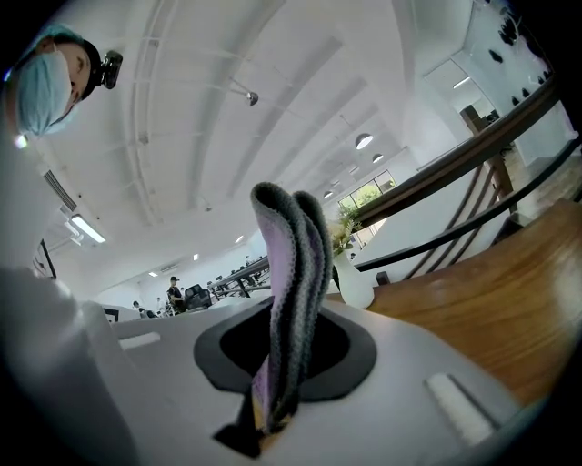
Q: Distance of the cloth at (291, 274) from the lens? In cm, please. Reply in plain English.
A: Along the camera's viewing axis, the cloth at (291, 274) is 8.0cm out.
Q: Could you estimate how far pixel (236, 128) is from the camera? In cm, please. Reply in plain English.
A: Pixel (236, 128) has a depth from the camera of 276.3cm.
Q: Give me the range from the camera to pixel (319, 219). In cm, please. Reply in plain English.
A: Measured from the camera, pixel (319, 219) is 8.8cm away.
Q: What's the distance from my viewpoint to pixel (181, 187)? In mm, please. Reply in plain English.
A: The estimated depth of pixel (181, 187) from the camera is 3351mm.
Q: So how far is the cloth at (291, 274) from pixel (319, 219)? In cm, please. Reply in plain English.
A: Between the cloth at (291, 274) and pixel (319, 219), the distance is 3.9cm.
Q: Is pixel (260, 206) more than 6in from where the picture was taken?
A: No.
